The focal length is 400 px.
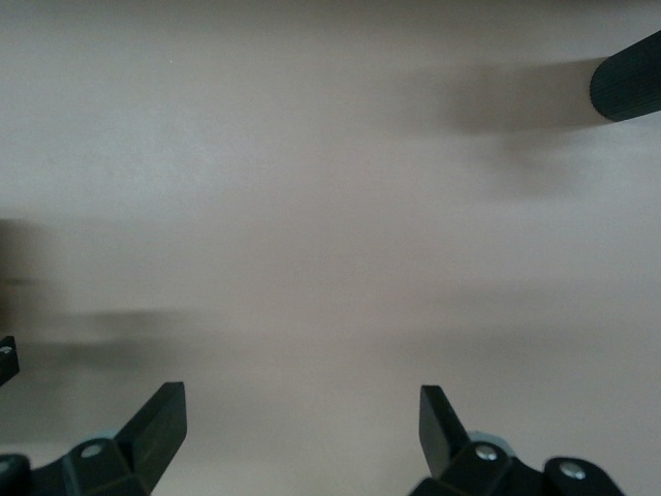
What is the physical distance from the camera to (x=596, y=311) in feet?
2.063

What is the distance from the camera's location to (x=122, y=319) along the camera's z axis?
620mm

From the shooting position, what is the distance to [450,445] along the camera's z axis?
4.51 inches

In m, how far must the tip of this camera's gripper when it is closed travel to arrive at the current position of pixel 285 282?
0.457

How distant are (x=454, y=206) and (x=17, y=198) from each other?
66.0cm

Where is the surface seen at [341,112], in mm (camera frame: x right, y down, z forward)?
(12, -202, 586)

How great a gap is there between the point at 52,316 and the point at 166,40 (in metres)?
0.454

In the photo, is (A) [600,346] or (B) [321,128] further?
(A) [600,346]

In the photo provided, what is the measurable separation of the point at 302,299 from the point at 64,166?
40.6cm

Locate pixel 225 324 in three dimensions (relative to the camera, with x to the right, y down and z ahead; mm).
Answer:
(-168, 118, 623)

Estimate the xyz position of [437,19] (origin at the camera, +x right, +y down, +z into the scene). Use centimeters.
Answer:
(15.1, -33.3, 57.2)

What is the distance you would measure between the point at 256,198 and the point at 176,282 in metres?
0.180

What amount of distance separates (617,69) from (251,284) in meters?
0.586

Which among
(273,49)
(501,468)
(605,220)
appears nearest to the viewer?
(501,468)

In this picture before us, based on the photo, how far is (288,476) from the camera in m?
0.657

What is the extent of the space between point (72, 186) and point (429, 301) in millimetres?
568

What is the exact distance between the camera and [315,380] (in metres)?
0.636

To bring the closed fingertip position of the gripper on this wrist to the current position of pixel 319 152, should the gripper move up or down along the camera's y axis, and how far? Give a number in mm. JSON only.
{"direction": "up", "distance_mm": 204}

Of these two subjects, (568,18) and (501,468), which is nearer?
(501,468)

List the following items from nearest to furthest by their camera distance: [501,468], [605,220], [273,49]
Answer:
1. [501,468]
2. [273,49]
3. [605,220]

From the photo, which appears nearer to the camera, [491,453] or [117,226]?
[491,453]

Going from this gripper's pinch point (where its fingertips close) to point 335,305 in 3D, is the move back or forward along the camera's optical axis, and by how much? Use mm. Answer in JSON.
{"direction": "forward", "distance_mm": 458}

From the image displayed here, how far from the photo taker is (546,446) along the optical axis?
2.154ft

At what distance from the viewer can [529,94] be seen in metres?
0.586

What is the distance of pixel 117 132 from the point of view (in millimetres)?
585

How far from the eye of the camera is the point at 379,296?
62.1 cm

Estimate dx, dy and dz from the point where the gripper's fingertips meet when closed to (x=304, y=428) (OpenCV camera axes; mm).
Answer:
(-36, 230, 483)
